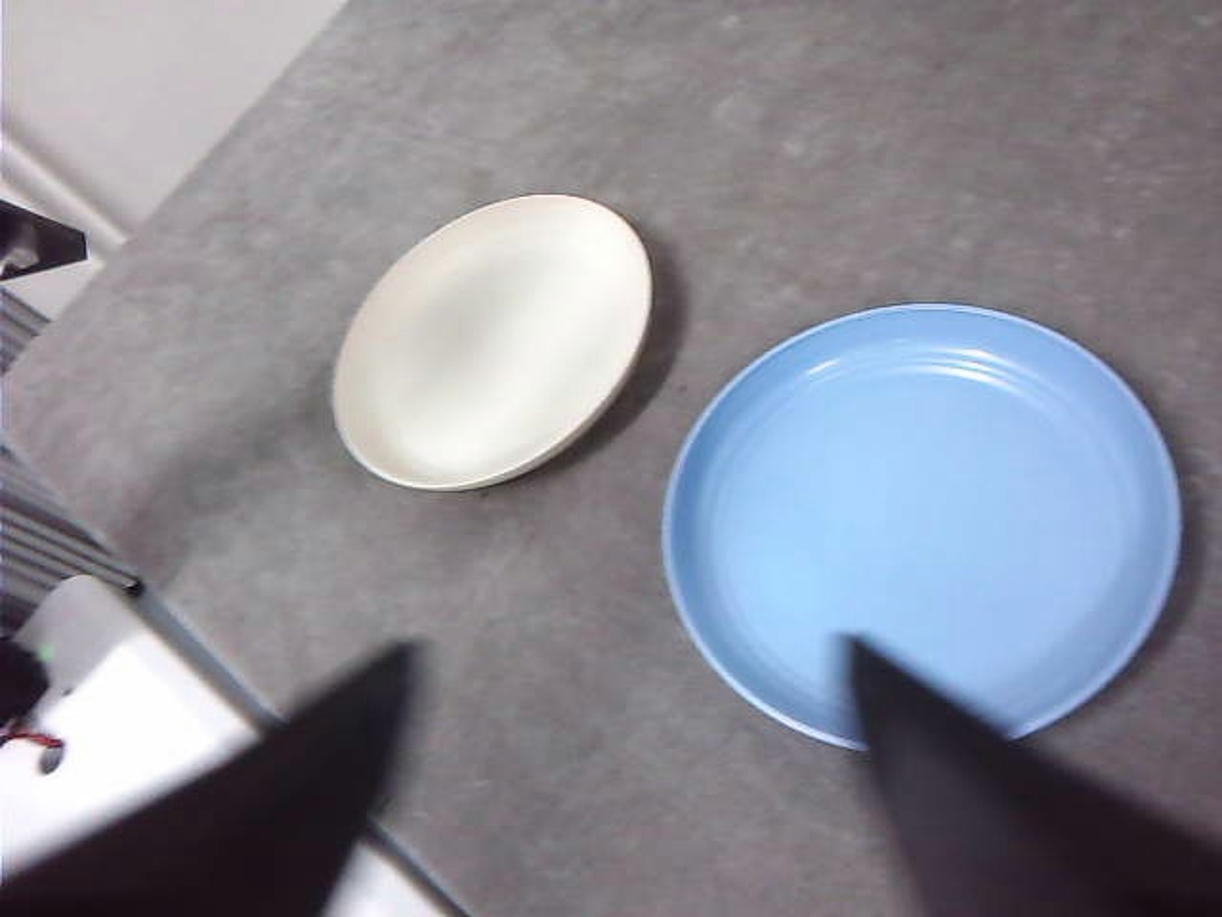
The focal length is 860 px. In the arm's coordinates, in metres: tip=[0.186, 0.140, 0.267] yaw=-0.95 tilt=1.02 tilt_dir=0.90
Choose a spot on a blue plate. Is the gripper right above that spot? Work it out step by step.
Blue plate: pixel (925, 514)
Spot straight below the gripper: (897, 893)
Gap right in the image: about 0.036 m
Gap up in the image: about 0.141 m
Image right, in the arm's axes = (cos(yaw), sin(yaw)) = (cos(-0.95), sin(-0.95)) = (0.582, -0.813)
Image up, in the arm's axes = (-sin(yaw), cos(yaw)) = (0.813, 0.582)
Move = gap right * image right + gap up * image up = 0.036 * (0.582, -0.813) + 0.141 * (0.813, 0.582) = (0.136, 0.053) m
Goal = tip + move = (0.186, 0.140) + (0.136, 0.053) = (0.322, 0.193) m
Length of the move = sqrt(0.136^2 + 0.053^2) = 0.146 m
Lined up (within 0.02 m)? 0.146 >= 0.02, so no
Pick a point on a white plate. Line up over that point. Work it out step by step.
White plate: pixel (497, 341)
Spot straight below the gripper: (897, 893)
Gap right in the image: about -0.180 m
Gap up in the image: about 0.300 m
Image right, in the arm's axes = (cos(yaw), sin(yaw)) = (cos(-0.95), sin(-0.95)) = (0.582, -0.813)
Image up, in the arm's axes = (-sin(yaw), cos(yaw)) = (0.813, 0.582)
Move = gap right * image right + gap up * image up = -0.180 * (0.582, -0.813) + 0.300 * (0.813, 0.582) = (0.139, 0.321) m
Goal = tip + move = (0.186, 0.140) + (0.139, 0.321) = (0.325, 0.461) m
Length of the move = sqrt(0.139^2 + 0.321^2) = 0.350 m
Lined up before moving (within 0.02 m)? 0.350 >= 0.02, so no
